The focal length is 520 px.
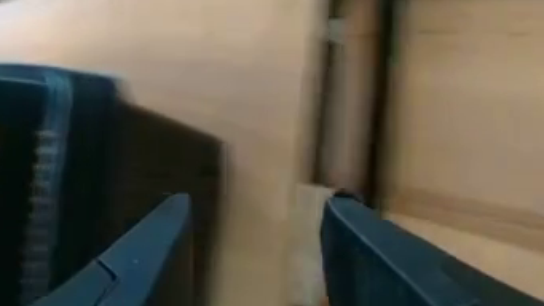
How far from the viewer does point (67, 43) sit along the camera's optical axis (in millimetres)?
245

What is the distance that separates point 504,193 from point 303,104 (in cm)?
6.5

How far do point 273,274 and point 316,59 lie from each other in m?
0.064

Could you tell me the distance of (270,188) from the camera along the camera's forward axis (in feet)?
0.516

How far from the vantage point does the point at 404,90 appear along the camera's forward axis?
0.182 metres

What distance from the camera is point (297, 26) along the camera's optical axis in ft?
0.505

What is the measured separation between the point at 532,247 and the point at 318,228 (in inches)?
2.34

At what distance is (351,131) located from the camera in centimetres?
17.5

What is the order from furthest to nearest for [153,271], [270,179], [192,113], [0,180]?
[0,180]
[192,113]
[270,179]
[153,271]

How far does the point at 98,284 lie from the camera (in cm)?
6.4

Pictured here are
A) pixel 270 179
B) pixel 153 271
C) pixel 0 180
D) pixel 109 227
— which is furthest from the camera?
pixel 0 180

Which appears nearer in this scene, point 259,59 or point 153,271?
point 153,271

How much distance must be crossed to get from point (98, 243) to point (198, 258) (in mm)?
37

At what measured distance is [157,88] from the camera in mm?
192

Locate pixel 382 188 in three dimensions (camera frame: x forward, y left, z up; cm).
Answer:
(18.5, -3.7, -1.2)

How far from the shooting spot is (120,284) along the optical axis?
0.065 m

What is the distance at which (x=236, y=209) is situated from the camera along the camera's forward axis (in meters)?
0.164

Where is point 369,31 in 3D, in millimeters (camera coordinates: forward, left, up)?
(178, -32, 41)

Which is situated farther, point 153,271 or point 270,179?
point 270,179

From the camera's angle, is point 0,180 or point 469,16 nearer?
point 469,16

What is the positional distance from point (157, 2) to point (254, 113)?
2.76 inches

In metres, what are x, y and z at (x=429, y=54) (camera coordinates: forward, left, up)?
(0.177, -0.052, 0.033)
